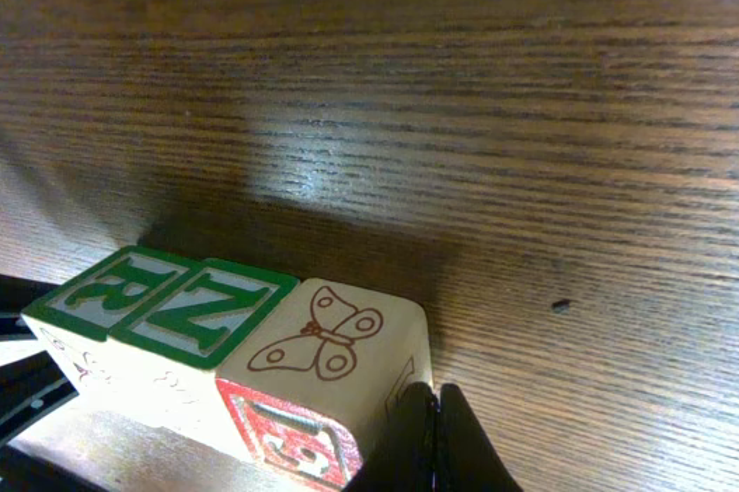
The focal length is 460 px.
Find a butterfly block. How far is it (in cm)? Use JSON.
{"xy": [314, 379], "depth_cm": 8.1}
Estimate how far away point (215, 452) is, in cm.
19.4
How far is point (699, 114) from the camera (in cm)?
5.7
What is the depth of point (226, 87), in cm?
8.4
